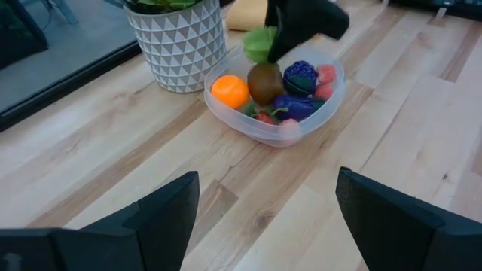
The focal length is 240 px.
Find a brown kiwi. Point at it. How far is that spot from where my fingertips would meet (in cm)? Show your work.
Where the fingertips would meet: at (265, 180), depth ≈ 11.0 cm
Brown kiwi: at (265, 83), depth ≈ 31.6 cm
Ahead = object depth − fingertip depth = 31.6 − 11.0 = 20.6 cm
Right of the fingertips ≈ 1.9 cm
Down from the fingertips ≈ -9.0 cm
Straight-line distance = √(ahead² + right² + down²) = √(20.6² + 1.9² + (-9.0)²) = 22.6 cm
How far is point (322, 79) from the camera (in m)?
0.325
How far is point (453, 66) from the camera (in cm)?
39.0
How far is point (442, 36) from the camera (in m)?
0.444
